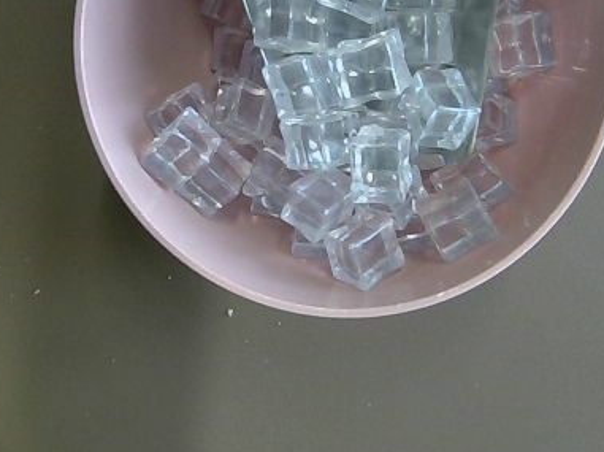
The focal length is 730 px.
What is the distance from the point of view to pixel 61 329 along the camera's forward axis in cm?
37.5

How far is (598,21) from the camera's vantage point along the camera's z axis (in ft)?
0.88

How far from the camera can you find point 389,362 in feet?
1.24

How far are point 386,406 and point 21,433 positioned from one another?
187mm

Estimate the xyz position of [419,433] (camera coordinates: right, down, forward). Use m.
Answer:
(0.059, 0.104, 0.382)

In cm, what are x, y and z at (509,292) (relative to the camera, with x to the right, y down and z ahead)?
(10.3, 3.3, 37.2)

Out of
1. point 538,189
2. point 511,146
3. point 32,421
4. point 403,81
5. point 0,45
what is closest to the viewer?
point 403,81

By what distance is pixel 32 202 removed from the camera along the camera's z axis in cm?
36.6

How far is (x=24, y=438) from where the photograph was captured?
383mm

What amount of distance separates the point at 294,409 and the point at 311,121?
0.552 feet

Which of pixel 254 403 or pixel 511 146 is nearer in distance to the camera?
pixel 511 146

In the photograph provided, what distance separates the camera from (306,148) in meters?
0.28

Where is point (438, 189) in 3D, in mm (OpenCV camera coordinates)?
(55, -15, 298)

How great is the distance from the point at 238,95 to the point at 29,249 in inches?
5.65

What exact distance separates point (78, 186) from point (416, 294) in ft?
0.60

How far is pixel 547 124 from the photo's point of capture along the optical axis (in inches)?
11.83

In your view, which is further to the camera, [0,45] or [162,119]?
[0,45]

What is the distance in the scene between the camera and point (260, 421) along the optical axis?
38.1 centimetres

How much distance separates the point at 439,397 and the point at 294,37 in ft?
0.67

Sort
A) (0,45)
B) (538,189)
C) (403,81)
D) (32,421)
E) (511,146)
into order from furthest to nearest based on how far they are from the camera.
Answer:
(32,421), (0,45), (511,146), (538,189), (403,81)

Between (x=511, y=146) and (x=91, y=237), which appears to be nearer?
(x=511, y=146)

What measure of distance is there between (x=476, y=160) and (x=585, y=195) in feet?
0.30

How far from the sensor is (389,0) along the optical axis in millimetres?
267
